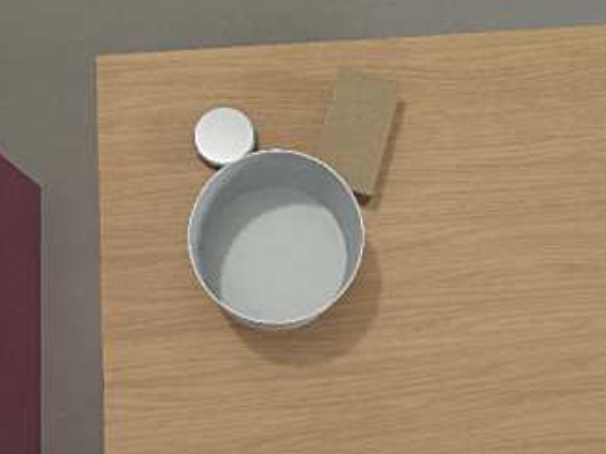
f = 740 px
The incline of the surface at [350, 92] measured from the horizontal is 0 degrees.
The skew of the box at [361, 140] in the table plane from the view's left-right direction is 74 degrees.
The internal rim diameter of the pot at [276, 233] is 0.192 m.
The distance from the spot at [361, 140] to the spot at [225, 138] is 0.182 m.
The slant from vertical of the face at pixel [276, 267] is 90 degrees.
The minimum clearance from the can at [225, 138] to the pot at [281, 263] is 0.034 m.
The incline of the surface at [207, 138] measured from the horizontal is 1 degree.
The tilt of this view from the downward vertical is 11 degrees.
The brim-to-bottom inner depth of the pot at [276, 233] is 0.172 m.
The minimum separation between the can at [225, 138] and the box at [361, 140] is 0.080 m.
